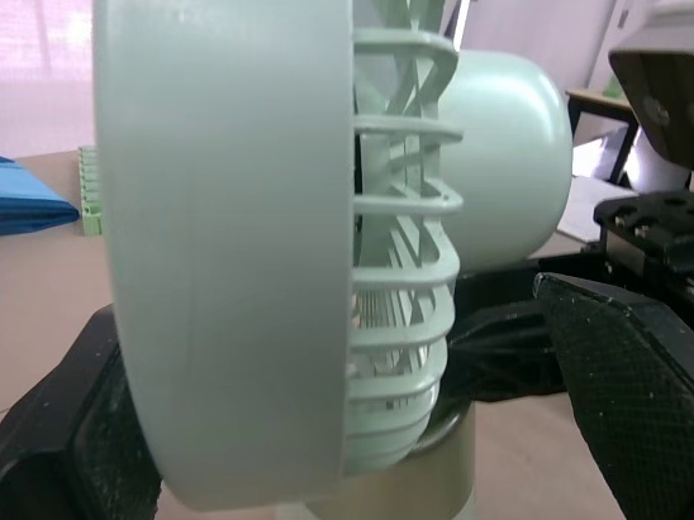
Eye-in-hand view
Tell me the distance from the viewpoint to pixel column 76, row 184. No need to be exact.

Roughly 0.50m.

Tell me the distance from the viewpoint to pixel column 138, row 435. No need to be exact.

Roughly 0.07m.

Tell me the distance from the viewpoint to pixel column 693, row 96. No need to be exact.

Roughly 0.11m.

